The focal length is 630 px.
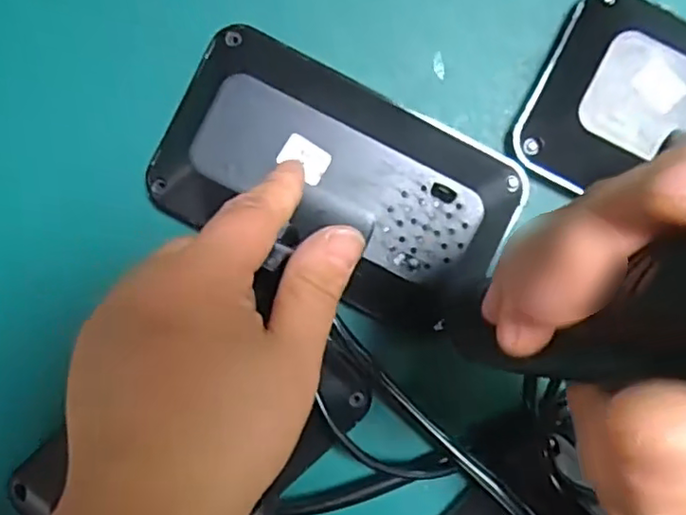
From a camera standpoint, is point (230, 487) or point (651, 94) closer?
point (230, 487)

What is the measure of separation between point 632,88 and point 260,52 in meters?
0.165

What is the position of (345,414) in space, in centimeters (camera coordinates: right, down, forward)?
(0.1, 7.3, 29.1)

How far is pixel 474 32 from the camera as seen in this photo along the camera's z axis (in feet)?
0.991

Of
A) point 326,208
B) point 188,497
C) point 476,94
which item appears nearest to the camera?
point 188,497

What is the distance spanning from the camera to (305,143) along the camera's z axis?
271 millimetres

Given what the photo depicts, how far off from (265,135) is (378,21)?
0.087m

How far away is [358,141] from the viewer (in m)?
0.273

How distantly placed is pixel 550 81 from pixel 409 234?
96mm

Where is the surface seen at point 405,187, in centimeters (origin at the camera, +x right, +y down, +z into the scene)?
(2.7, -3.0, 27.3)

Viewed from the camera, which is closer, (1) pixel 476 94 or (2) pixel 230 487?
(2) pixel 230 487

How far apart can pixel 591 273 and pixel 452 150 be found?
0.157 metres

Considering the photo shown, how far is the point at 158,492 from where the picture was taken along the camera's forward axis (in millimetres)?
188

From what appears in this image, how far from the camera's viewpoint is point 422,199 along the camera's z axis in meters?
0.273

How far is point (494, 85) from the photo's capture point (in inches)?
11.78

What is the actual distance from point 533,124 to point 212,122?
0.143 m

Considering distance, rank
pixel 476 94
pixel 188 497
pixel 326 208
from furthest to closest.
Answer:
pixel 476 94
pixel 326 208
pixel 188 497

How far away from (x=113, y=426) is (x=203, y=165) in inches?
4.73

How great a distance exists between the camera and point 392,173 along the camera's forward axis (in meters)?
0.273

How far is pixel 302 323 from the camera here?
0.220 metres

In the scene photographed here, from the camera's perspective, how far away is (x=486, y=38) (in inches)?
11.86

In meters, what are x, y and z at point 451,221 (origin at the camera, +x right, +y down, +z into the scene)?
(0.047, -0.016, 0.274)

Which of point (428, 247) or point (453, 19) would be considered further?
point (453, 19)
